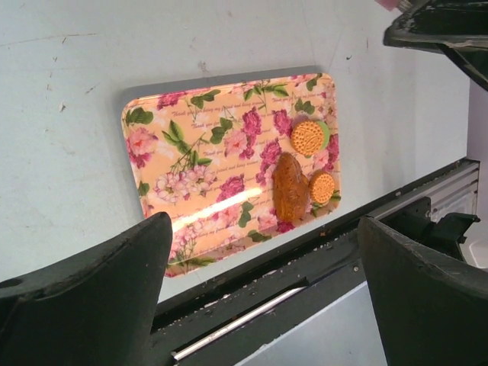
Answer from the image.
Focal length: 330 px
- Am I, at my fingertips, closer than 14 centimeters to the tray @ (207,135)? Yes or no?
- No
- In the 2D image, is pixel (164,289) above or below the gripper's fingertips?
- Below
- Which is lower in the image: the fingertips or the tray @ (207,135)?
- The fingertips
